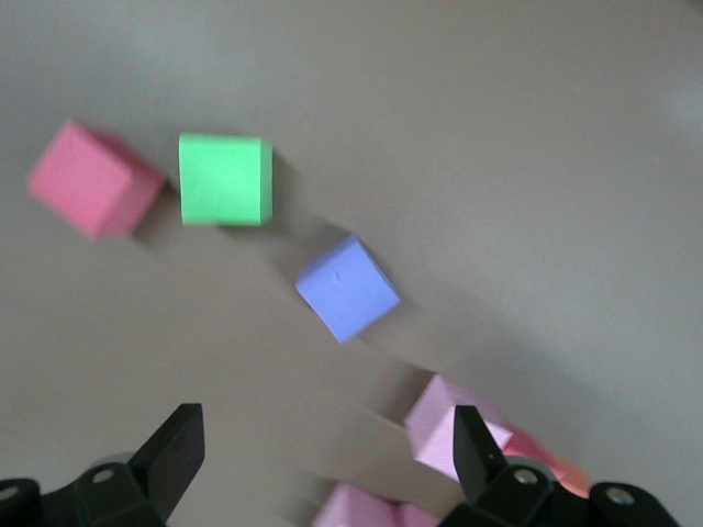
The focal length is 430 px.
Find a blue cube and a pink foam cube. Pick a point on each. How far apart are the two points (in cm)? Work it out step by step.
Blue cube: at (345, 288), depth ≈ 33.4 cm
Pink foam cube: at (349, 507), depth ≈ 40.1 cm
Difference in the image plane ≈ 21.2 cm
Depth difference = 40.1 - 33.4 = 6.7 cm
Distance = √(difference in the image plane² + depth difference²) = √(21.2² + 6.7²) = 22.2 cm
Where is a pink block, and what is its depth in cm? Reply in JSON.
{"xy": [89, 176], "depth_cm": 31.4}
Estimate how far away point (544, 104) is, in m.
0.376
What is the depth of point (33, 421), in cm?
41.1
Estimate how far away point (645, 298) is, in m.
0.413
